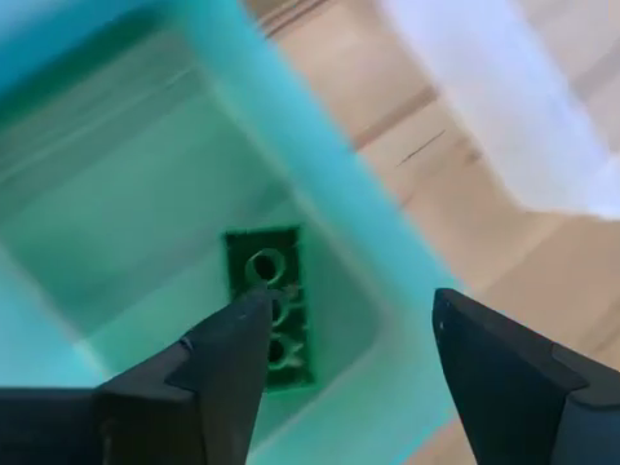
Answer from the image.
Operator: Find the depth of the spot at pixel x=399, y=302. Answer in centimeters. A rough figure will do.
Robot: 19 cm
Operator: Guess how far the spot at pixel x=501, y=202 is from the lens. Answer in centimeters. A rough figure will do.
Robot: 20 cm
Operator: How much distance separates the camera from the spot at pixel x=120, y=132 (centimeters)? A rough figure will do.
Robot: 18 cm
Operator: Depth estimate for the spot at pixel x=457, y=434, please. Answer in centimeters. A rough figure will do.
Robot: 19 cm
Operator: Compute the depth of the spot at pixel x=446, y=115 in camera coordinates. Answer in centimeters. A rough figure will do.
Robot: 20 cm
